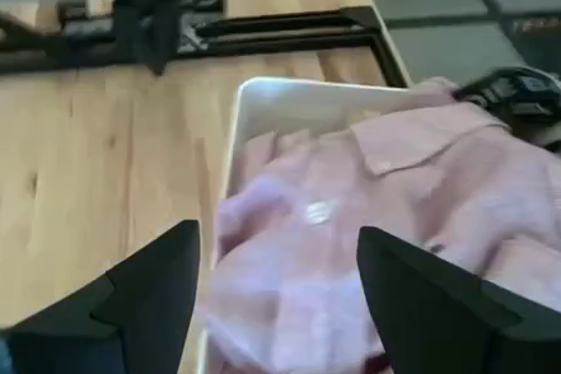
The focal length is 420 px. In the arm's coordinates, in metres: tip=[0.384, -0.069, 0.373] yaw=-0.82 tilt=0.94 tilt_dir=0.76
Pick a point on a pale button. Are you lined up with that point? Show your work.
Pale button: pixel (318, 209)
Where the gripper would land if lowered vertically: (259, 368)
Gap right in the image ≈ 0.040 m
Gap up in the image ≈ 0.093 m
Image right, in the arm's axes = (cos(yaw), sin(yaw)) = (cos(-0.82), sin(-0.82)) = (0.682, -0.731)
Image up, in the arm's axes = (-sin(yaw), cos(yaw)) = (0.731, 0.682)
Move = gap right × image right + gap up × image up = 0.040 × (0.682, -0.731) + 0.093 × (0.731, 0.682) = (0.095, 0.034) m
New position = tip + move = (0.384, -0.069) + (0.095, 0.034) = (0.479, -0.035) m
Distance to move = √(0.095² + 0.034²) = 0.101 m
Lined up (within 0.02 m)? 0.101 ≥ 0.02, so no
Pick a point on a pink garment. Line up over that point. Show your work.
Pink garment: pixel (429, 176)
Where the gripper would land if lowered vertically: (259, 368)
Gap right in the image ≈ 0.113 m
Gap up in the image ≈ 0.109 m
Image right, in the arm's axes = (cos(yaw), sin(yaw)) = (cos(-0.82), sin(-0.82)) = (0.682, -0.731)
Image up, in the arm's axes = (-sin(yaw), cos(yaw)) = (0.731, 0.682)
Move = gap right × image right + gap up × image up = 0.113 × (0.682, -0.731) + 0.109 × (0.731, 0.682) = (0.157, -0.008) m
New position = tip + move = (0.384, -0.069) + (0.157, -0.008) = (0.541, -0.077) m
Distance to move = √(0.157² + (-0.008)²) = 0.157 m
Lined up before moving (within 0.02 m)? 0.157 ≥ 0.02, so no
